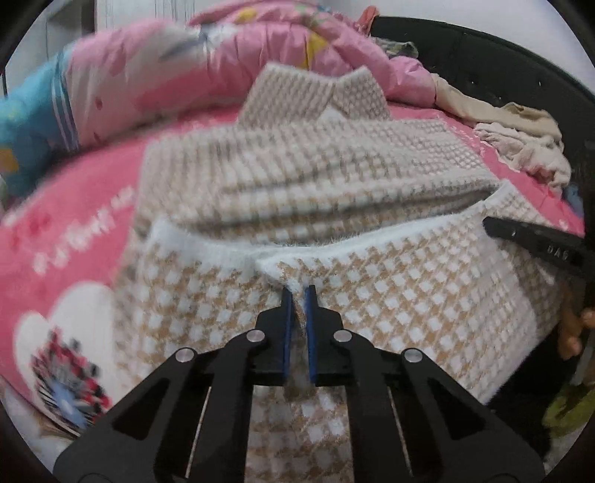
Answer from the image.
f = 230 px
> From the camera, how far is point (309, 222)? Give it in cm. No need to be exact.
16 cm
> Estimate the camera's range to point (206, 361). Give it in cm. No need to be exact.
7 cm
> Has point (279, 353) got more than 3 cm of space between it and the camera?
Yes
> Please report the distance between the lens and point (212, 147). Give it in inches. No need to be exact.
8 in
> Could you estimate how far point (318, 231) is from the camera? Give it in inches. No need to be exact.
6 in
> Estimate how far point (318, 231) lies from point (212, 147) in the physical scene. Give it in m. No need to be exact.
0.14 m
